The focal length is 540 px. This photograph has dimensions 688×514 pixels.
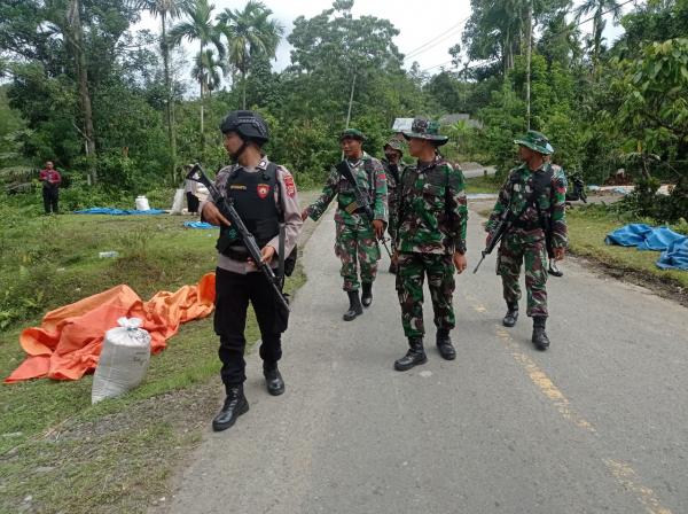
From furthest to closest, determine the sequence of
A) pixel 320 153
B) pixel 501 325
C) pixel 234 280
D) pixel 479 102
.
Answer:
pixel 479 102 > pixel 320 153 > pixel 501 325 > pixel 234 280

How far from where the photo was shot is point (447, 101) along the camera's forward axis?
2311 inches

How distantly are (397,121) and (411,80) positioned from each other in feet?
50.4

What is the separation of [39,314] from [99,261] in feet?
5.16

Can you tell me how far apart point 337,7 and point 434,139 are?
3611 centimetres

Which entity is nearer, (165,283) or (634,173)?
(165,283)

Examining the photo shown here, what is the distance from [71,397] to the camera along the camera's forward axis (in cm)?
446

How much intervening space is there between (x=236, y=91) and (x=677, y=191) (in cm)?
3248

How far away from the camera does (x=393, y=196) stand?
7.20m

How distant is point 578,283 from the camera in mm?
7441

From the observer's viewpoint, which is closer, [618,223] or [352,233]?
[352,233]

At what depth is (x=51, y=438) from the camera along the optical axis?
3623mm

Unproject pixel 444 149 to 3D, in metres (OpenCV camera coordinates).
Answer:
(6.53, -6.98, 34.88)

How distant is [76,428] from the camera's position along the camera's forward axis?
3.69 metres

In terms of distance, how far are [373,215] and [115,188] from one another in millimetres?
19220

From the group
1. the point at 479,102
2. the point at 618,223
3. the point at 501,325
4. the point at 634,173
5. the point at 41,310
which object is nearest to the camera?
the point at 501,325

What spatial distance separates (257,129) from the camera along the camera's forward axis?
11.4 feet

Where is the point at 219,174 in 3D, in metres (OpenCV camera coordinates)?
(-0.84, -0.55, 3.61)

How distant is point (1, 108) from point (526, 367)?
33.8m

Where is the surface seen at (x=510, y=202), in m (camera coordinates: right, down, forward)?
(1.59, -0.52, 5.10)

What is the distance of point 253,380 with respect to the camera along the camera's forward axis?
4223mm

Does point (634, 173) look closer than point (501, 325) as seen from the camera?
No

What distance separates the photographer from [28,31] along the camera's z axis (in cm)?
2025
